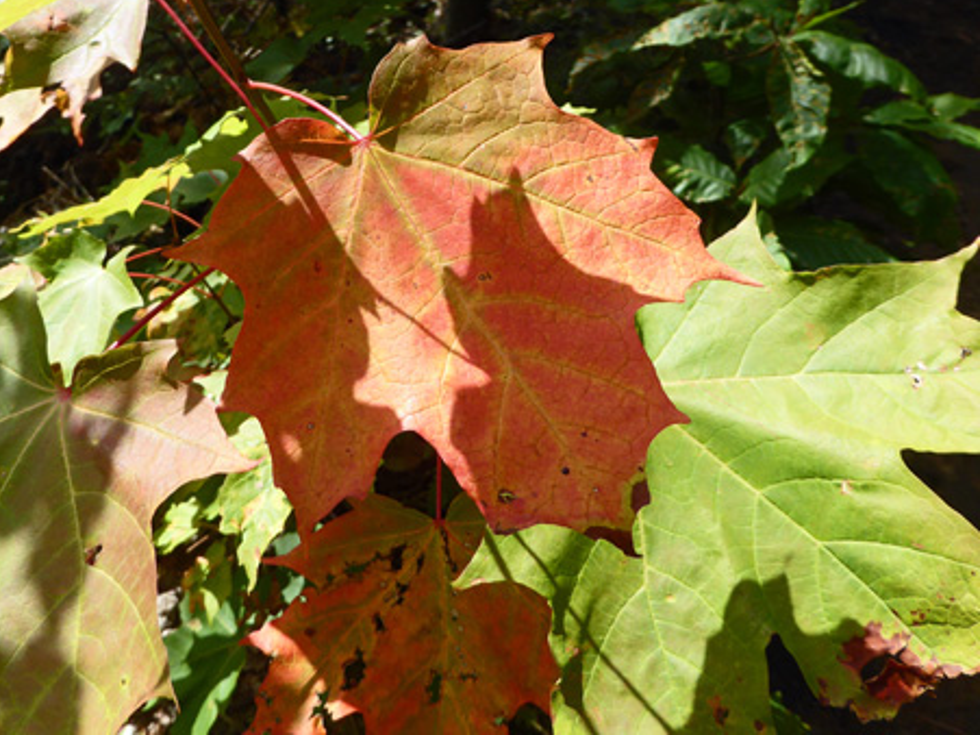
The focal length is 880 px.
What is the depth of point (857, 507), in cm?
21.9
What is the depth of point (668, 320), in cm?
25.6
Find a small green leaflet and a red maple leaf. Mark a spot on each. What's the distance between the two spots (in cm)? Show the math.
Small green leaflet: pixel (81, 296), depth ~ 26.9 cm
Red maple leaf: pixel (457, 290), depth ~ 19.3 cm
Gap across the image ~ 11.3 cm
Depth gap = 26.9 - 19.3 = 7.6 cm
Total distance = sqrt(gap across the image**2 + depth gap**2) = sqrt(11.3**2 + 7.6**2) = 13.6 cm
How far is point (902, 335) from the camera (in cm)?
22.9
